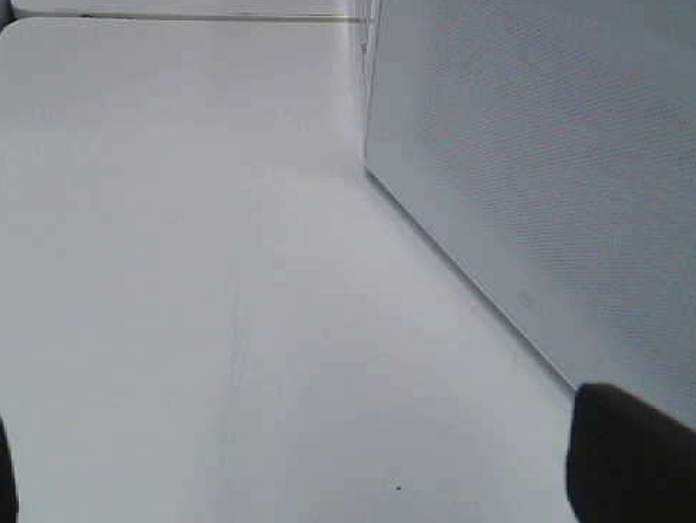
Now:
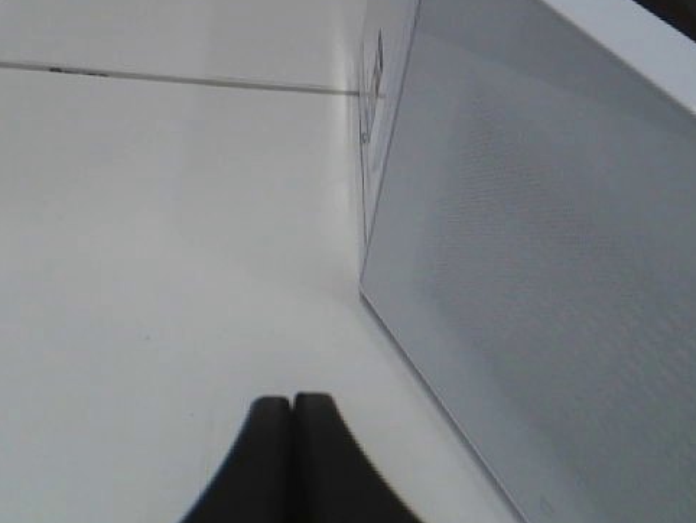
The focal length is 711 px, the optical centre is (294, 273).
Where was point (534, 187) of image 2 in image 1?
[492, 1]
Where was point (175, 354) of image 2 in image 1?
[203, 224]
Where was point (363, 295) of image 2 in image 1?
[366, 169]
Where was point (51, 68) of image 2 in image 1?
[82, 14]
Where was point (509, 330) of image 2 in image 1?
[484, 146]
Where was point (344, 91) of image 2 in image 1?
[346, 19]
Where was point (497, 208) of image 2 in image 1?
[466, 34]
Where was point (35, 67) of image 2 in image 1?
[68, 15]
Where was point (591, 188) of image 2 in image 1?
out of view
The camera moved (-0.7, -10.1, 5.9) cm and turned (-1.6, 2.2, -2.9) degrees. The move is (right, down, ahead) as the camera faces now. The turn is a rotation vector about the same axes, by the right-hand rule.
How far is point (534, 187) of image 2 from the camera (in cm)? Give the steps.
Match in image 1: (492, 1)
Lens distortion: small
With the camera's turn undone = (492, 1) rotated by (1.6, -2.2, 2.9) degrees = (479, -9)
Shift in y = -9 − 187 = -196 px
Pixels from centre = -9 − 273 = -282 px
Depth = (focal length × move down − pixels from centre × move ahead) / shift = (711 × (-10.1) − (-282) × 5.9) / (-196) = (-7181.1 − (-1663.8)) / (-196) = -5517.3 / (-196) = 28.1 cm
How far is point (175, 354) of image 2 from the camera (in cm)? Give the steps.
Match in image 1: (203, 224)
Lens distortion: small
With the camera's turn undone = (203, 224) rotated by (1.6, -2.2, 2.9) degrees = (178, 198)
Shift in y = 198 − 354 = -156 px
Pixels from centre = 198 − 273 = -75 px
Depth = (focal length × move down − pixels from centre × move ahead) / shift = (711 × (-10.1) − (-75) × 5.9) / (-156) = (-7181.1 − (-442.5)) / (-156) = -6738.6 / (-156) = 43.2 cm
